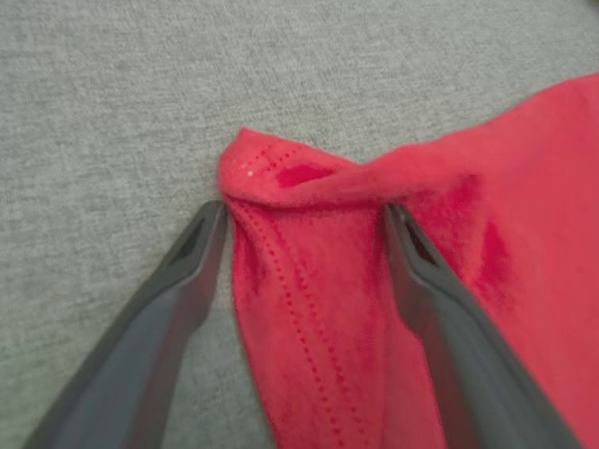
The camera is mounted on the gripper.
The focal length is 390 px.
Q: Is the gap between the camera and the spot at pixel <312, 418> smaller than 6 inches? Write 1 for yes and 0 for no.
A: 1
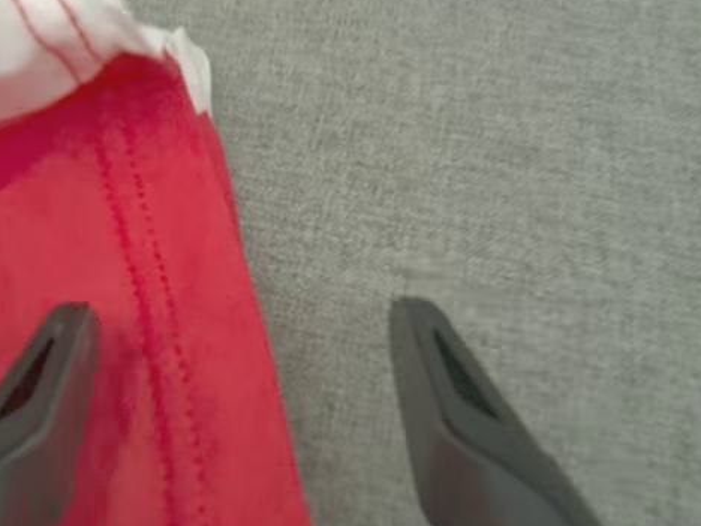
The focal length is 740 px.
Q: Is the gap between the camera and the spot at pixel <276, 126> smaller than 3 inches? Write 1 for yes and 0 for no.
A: 0
